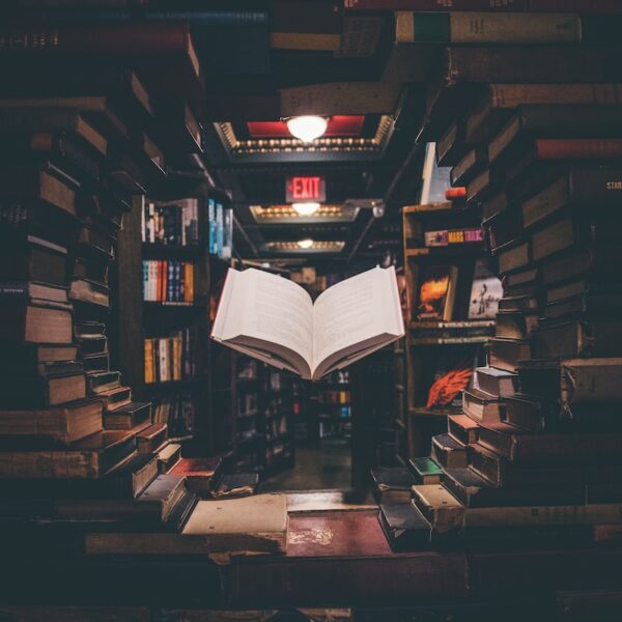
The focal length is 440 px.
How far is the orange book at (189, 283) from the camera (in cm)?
280.7
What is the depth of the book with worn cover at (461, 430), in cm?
109.5
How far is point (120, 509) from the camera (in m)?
0.868
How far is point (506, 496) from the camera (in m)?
0.880
